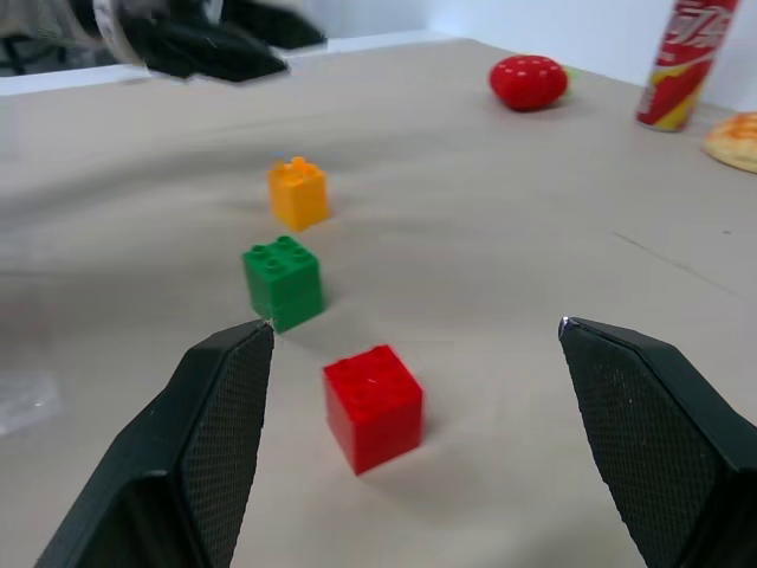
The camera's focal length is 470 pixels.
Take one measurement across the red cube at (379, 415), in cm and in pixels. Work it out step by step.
True size ~ 4.6 cm
Opposite edges: (351, 356), (398, 456)
Apparent size = sqrt((398 - 351)**2 + (456 - 356)**2) = 110 px
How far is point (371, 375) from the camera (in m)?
0.185
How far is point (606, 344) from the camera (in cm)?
8.2
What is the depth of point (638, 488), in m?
0.074
